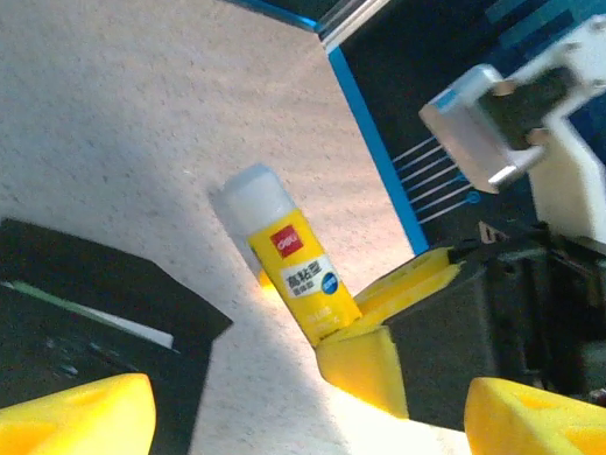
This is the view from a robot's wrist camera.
pixel (98, 156) camera range - 37 cm
farther one between pixel (74, 113) and pixel (309, 294) - pixel (74, 113)
pixel (511, 133) depth value - 15 cm
d(pixel (51, 93), pixel (597, 116)) - 61 cm
distance pixel (511, 133) to pixel (98, 156) - 32 cm
depth reading for pixel (51, 93) - 36 cm
closest between pixel (597, 116) and pixel (310, 240) - pixel (310, 240)
3D dist pixel (309, 294) to pixel (310, 240) - 2 cm
